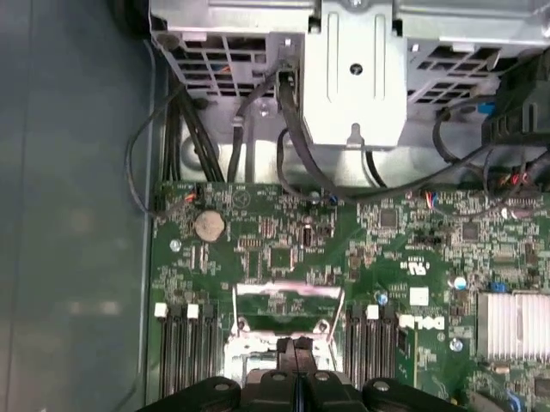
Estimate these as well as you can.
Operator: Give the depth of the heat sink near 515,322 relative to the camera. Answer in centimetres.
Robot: Depth: 22.5 cm.
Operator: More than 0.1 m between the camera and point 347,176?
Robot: yes
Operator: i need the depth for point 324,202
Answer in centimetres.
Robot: 23.6 cm, roughly.
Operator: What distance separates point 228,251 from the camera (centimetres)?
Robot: Estimated at 23.4 cm.
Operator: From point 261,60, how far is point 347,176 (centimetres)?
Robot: 10.5 cm or so.
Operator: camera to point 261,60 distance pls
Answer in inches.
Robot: 7.4 in.
